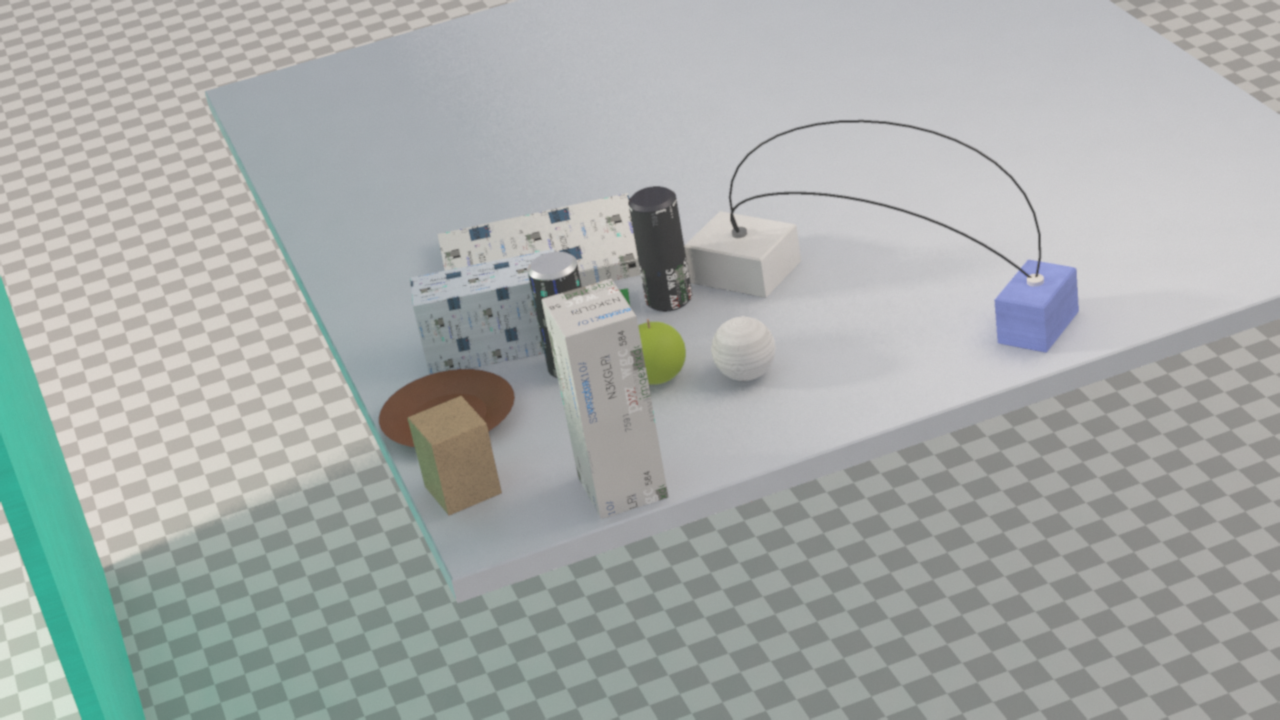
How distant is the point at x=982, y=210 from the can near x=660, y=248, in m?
0.39 m.
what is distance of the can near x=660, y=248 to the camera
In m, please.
2.51 m.
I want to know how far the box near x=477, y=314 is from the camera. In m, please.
2.49 m.
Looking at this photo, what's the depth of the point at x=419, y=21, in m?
5.12 m.
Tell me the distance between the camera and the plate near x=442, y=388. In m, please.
2.48 m.
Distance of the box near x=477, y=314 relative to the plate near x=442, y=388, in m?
0.09 m.
